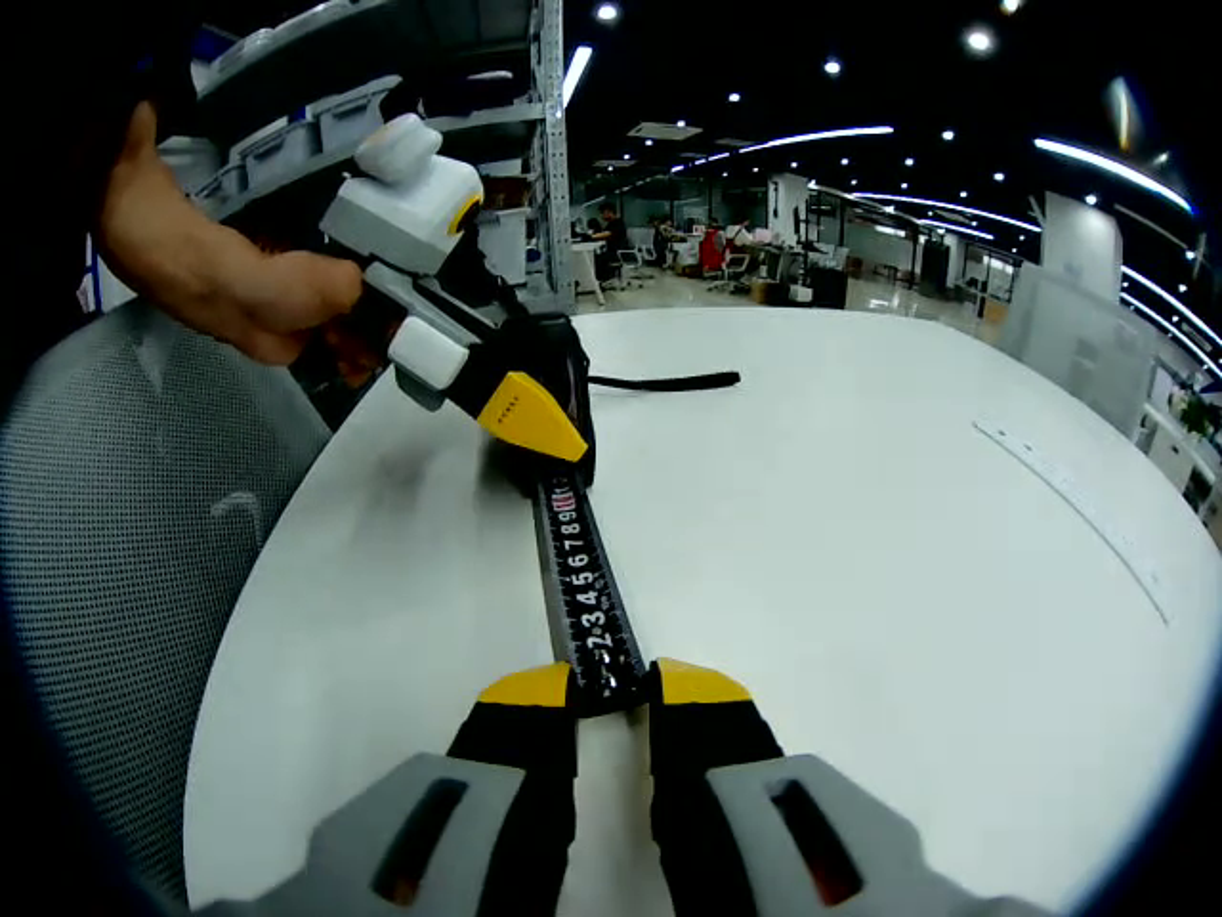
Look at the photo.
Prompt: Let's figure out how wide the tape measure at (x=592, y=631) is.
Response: 2.7 cm

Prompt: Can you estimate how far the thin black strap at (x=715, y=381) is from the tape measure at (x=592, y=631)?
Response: 25.1 cm

